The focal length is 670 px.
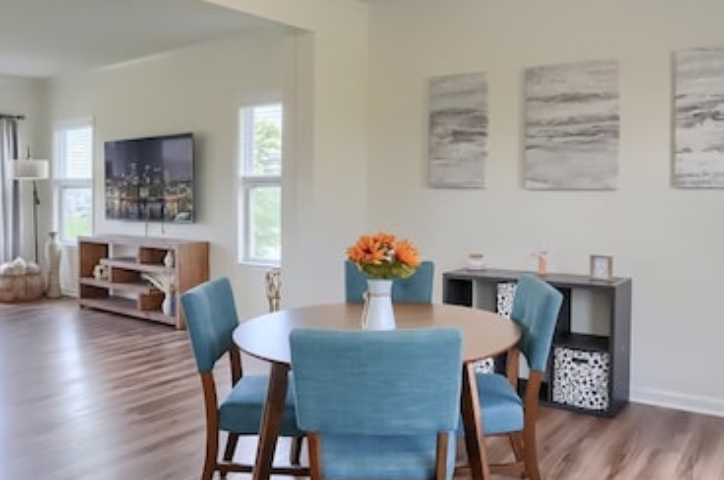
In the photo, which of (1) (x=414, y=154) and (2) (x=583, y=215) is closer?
(2) (x=583, y=215)

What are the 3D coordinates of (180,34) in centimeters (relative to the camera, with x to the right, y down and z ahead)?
(-156, -178, 578)

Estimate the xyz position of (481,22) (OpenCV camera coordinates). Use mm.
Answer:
(793, -1444, 4339)

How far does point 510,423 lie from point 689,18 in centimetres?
252

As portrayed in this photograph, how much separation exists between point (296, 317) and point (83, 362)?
2756mm

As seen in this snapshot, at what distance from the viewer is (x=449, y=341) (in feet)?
6.24

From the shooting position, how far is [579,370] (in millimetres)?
3739

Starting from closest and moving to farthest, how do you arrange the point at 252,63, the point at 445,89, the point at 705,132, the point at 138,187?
1. the point at 705,132
2. the point at 445,89
3. the point at 252,63
4. the point at 138,187

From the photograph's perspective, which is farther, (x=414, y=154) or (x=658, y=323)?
(x=414, y=154)

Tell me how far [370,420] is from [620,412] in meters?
2.33

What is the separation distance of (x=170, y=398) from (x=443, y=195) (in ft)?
7.06

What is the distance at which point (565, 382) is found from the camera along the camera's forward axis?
3794mm

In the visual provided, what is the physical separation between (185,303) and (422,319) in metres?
0.94

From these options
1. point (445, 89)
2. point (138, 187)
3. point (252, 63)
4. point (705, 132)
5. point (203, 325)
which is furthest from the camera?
point (138, 187)

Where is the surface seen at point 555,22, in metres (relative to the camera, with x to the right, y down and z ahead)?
(1.20, -1.35, 4.02)

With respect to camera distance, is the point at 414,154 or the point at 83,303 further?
the point at 83,303

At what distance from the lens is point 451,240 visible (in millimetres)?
4575

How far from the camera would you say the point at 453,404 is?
194cm

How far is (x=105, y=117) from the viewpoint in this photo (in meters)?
7.38

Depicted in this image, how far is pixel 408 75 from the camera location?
4.72 meters

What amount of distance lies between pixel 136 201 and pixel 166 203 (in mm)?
500

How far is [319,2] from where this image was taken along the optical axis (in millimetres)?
4507

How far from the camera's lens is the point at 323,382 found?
191cm
